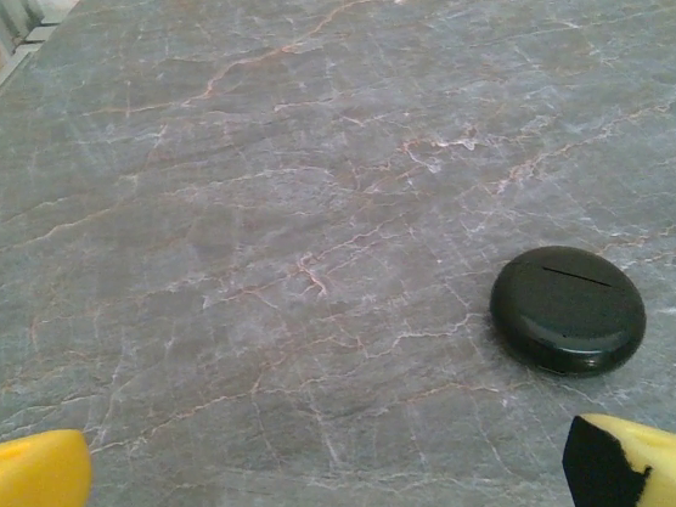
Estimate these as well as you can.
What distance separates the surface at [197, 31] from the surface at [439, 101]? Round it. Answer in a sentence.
A string stretched from the surface at [197, 31] to the surface at [439, 101] would measure 0.19 m.
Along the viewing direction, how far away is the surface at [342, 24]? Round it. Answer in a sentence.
The distance from the camera to the surface at [342, 24] is 0.33 m.
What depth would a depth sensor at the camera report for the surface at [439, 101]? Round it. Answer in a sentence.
Relative to the camera, the surface at [439, 101] sits at a depth of 0.27 m.
